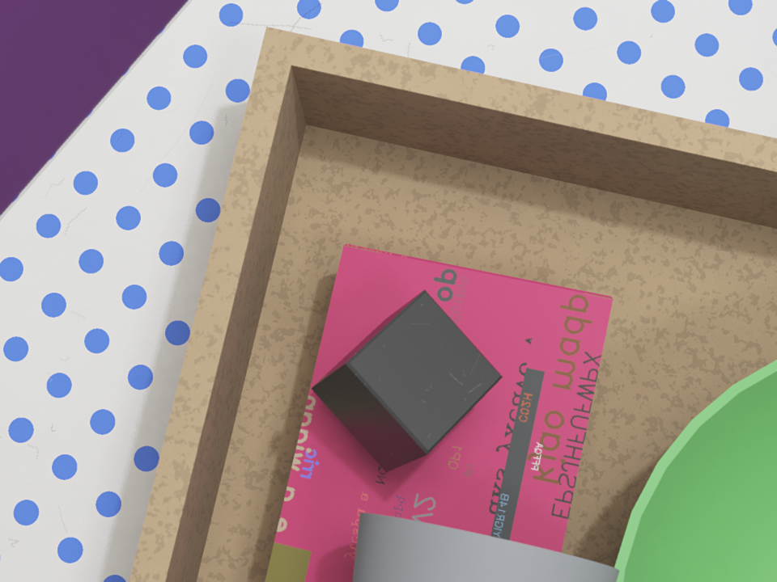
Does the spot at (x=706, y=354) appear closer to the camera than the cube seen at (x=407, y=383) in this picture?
No.
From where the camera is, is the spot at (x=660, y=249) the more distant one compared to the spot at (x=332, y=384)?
Yes.
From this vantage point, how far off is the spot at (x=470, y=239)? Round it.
The camera is separated from the spot at (x=470, y=239) by 44 centimetres.
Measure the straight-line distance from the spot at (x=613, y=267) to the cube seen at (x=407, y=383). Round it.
Between the spot at (x=613, y=267) and the cube seen at (x=407, y=383), the distance is 13 centimetres.
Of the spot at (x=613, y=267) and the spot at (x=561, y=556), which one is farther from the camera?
Of the spot at (x=561, y=556) and the spot at (x=613, y=267), the one farther from the camera is the spot at (x=613, y=267).
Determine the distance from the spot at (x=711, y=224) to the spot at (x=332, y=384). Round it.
Measured point to point, the spot at (x=711, y=224) and the spot at (x=332, y=384) are 17 centimetres apart.
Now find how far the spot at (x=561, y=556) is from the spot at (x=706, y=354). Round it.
Taking depth into account, the spot at (x=706, y=354) and the spot at (x=561, y=556) are 15 centimetres apart.
